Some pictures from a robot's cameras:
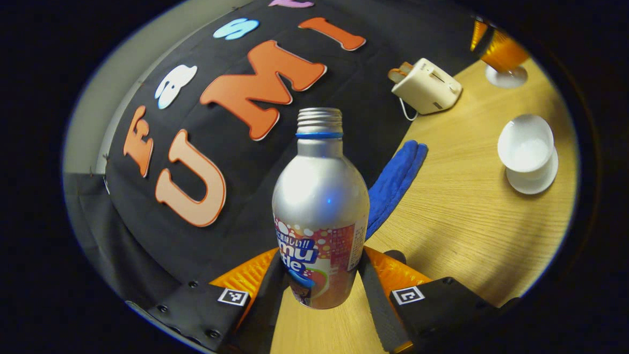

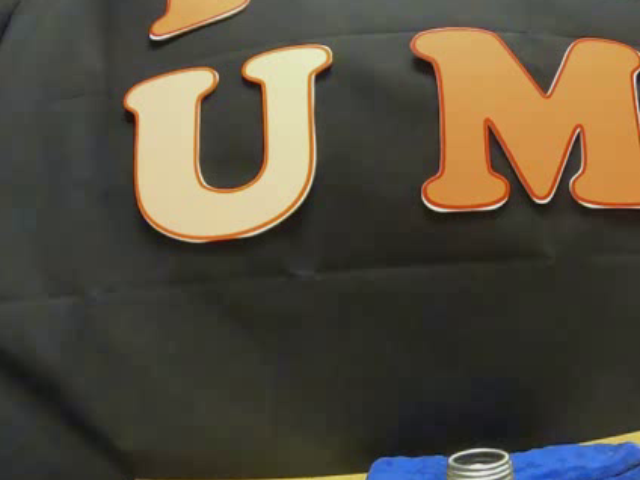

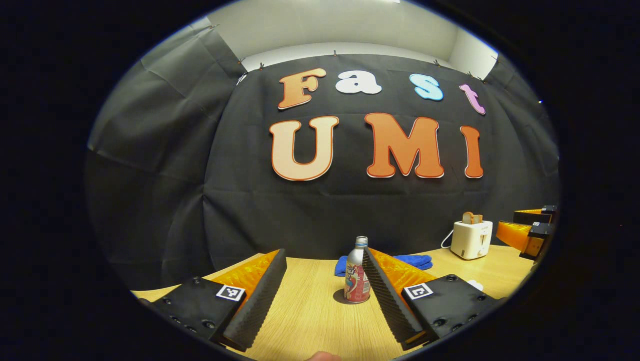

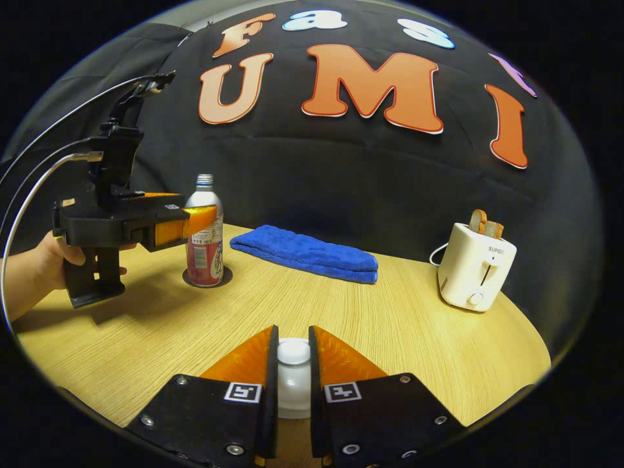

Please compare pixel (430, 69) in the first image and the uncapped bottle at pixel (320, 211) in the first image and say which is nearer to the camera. the uncapped bottle at pixel (320, 211) in the first image
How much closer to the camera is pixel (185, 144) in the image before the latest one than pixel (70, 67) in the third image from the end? 12.7 cm
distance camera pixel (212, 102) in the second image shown 63.0 cm
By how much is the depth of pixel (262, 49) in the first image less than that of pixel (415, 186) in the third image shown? 18.8 cm
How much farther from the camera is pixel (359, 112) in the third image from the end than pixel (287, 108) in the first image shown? 18.4 cm
